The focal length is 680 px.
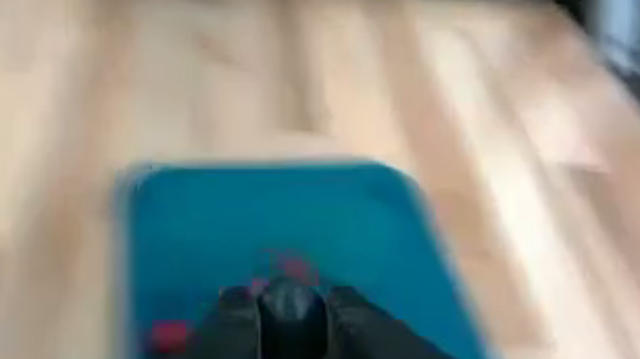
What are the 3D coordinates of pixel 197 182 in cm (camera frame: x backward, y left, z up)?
(-28.6, 5.3, -0.1)

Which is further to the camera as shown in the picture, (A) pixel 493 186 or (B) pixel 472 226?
(A) pixel 493 186

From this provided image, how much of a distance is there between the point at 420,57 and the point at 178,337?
330mm

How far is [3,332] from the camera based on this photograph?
284 millimetres

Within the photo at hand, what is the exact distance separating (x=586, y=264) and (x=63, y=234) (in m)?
0.281

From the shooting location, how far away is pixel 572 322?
1.160ft

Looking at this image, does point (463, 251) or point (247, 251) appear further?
point (463, 251)

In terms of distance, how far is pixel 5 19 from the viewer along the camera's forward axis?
0.475 m

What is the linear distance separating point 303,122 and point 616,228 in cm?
19.5

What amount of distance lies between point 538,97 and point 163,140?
276 mm

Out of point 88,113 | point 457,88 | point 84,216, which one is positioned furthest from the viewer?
point 457,88

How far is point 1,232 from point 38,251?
0.93 inches

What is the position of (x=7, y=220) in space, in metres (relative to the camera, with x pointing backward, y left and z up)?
(-0.332, 0.163, -0.021)

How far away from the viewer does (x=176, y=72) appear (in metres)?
0.461

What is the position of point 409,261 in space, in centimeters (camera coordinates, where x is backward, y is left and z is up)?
(-31.7, -4.0, -3.8)

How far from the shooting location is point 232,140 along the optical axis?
41.5 cm

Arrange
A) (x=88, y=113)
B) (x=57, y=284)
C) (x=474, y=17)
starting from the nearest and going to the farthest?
(x=57, y=284) < (x=88, y=113) < (x=474, y=17)

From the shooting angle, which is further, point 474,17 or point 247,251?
point 474,17

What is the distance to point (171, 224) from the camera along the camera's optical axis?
28.8 cm

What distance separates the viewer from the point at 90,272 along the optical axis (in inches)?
12.53

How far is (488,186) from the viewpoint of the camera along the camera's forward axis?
1.392ft

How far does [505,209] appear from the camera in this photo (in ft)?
1.350

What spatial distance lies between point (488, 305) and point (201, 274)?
146mm
